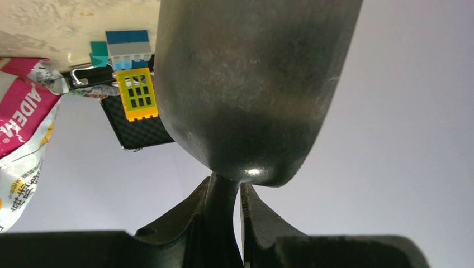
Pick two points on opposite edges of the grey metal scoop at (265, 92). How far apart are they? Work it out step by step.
Real size: about 6.3 cm
Opposite edges: (156, 92), (333, 93)
Size in the image = sqrt((333 - 156)^2 + (93 - 92)^2) = 177 px
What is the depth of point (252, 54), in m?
0.068
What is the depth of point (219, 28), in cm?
6.9
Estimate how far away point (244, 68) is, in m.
0.070
